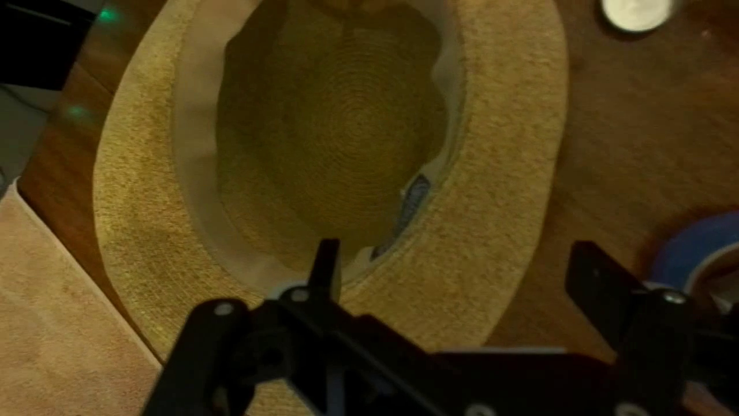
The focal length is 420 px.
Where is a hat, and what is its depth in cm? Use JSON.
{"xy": [347, 120], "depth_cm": 31.8}
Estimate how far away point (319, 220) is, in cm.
33.1
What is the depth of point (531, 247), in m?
0.210
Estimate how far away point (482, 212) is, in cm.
20.2
